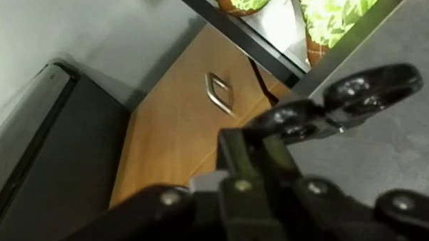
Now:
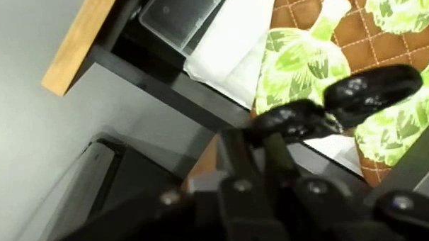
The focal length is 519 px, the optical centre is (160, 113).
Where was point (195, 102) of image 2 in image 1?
out of view
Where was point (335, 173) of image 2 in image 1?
[284, 61]
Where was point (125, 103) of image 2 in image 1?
[84, 31]
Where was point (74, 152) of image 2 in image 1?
[29, 73]
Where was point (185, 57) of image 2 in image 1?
out of view
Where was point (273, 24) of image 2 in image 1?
out of view
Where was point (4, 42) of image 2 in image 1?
out of view
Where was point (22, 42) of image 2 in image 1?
out of view
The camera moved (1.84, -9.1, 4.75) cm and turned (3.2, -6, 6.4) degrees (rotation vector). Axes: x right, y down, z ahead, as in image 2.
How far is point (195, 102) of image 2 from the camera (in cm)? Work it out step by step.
In image 1: out of view, so can't triangulate
Depth ≈ 40.1 cm
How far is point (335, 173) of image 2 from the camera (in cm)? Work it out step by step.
In image 1: (284, 61)
Lens distortion: small
With the camera's turn undone = (284, 61) rotated by (-3.2, 6, -6.4) degrees = (337, 72)
Parallax in y = 72 − 173 = -101 px
Pixels from centre = 72 − 113 = -41 px
Depth = (focal length × move down − pixels from centre × move ahead) ÷ parallax = (519 × (-9.1) − (-41) × 4.75) ÷ (-101) = (-4722.9 − (-194.75)) ÷ (-101) = -4528.15 ÷ (-101) = 44.8 cm
